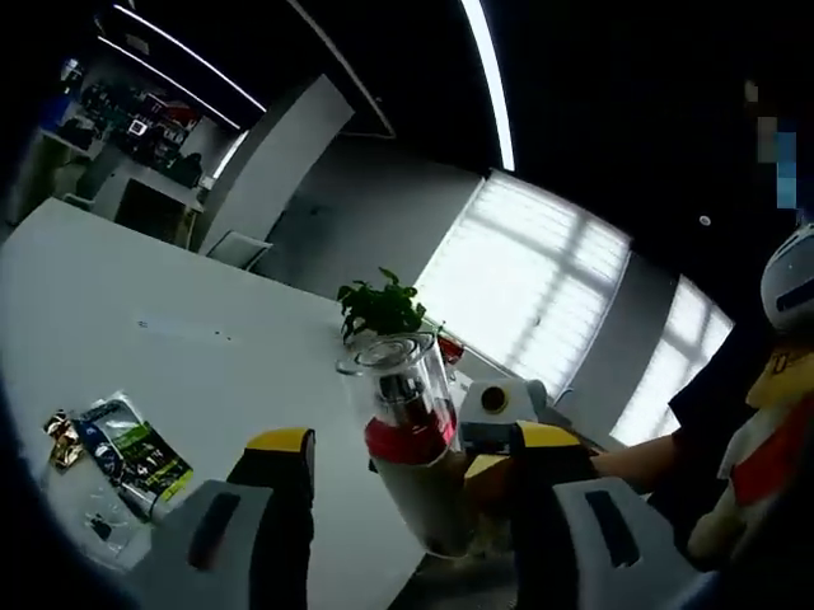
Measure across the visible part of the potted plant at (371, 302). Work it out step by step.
Physical size ~ 30.6 cm
Edges: (342, 306), (414, 297)
Size in the image = sqrt((414 - 342)**2 + (306 - 297)**2) = 73 px
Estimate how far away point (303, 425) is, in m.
0.442
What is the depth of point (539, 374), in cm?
220.7
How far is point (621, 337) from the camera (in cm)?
192.3
